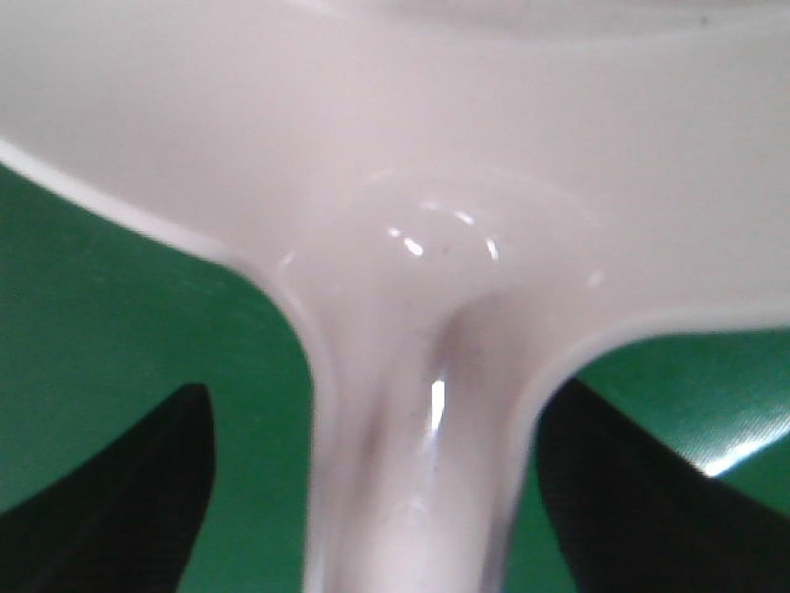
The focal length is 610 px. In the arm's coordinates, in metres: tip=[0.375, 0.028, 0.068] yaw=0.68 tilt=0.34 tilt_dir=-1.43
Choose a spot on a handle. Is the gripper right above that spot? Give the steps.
Handle: pixel (415, 470)
Spot straight below the gripper: (377, 420)
Error right in the image ~ 0.010 m
Error up in the image ~ 0.002 m
Image right, in the arm's axes = (cos(yaw), sin(yaw)) = (cos(0.68), sin(0.68)) = (0.778, 0.629)
Image up, in the arm's axes = (-sin(yaw), cos(yaw)) = (-0.629, 0.778)
Move = error right * image right + error up * image up = 0.010 * (0.778, 0.629) + 0.002 * (-0.629, 0.778) = (0.007, 0.008) m
Target = tip + move = (0.375, 0.028) + (0.007, 0.008) = (0.382, 0.036) m
Length of the move = sqrt(0.007**2 + 0.008**2) = 0.011 m
Lined up (within 0.02 m)? 0.011 < 0.02, so yes
